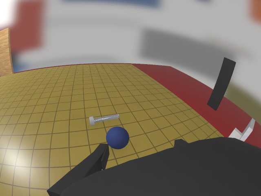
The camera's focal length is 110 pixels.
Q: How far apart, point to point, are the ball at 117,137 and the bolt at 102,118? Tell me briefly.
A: approx 77 millimeters
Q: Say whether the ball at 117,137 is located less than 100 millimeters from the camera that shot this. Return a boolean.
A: False
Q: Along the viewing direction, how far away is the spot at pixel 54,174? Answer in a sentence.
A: It's about 113 millimeters away.
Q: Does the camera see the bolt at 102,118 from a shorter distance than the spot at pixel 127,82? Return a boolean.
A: True
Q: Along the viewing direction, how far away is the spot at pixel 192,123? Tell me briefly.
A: Approximately 265 millimeters.
